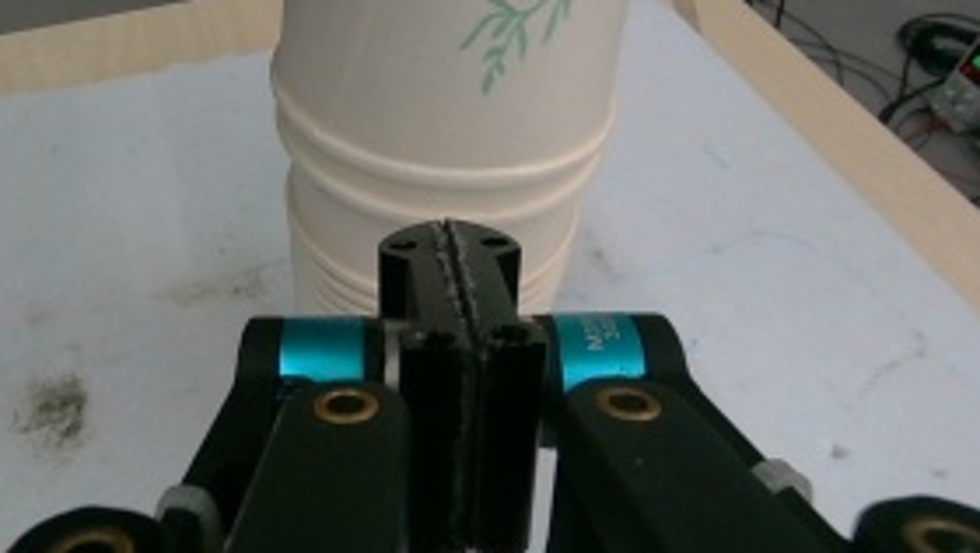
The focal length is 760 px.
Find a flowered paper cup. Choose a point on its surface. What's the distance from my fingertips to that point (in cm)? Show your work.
Where the fingertips would meet: at (441, 375), depth ≈ 11.2 cm
Flowered paper cup: at (446, 61), depth ≈ 12.6 cm
Ahead = object depth - fingertip depth = 12.6 - 11.2 = 1.4 cm
Right of the fingertips ≈ 0.2 cm
Down from the fingertips ≈ -5.1 cm
Straight-line distance = √(ahead² + right² + down²) = √(1.4² + 0.2² + (-5.1)²) = 5.3 cm
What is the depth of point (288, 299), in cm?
28.5
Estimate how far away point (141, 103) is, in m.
0.345
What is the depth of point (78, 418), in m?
0.253
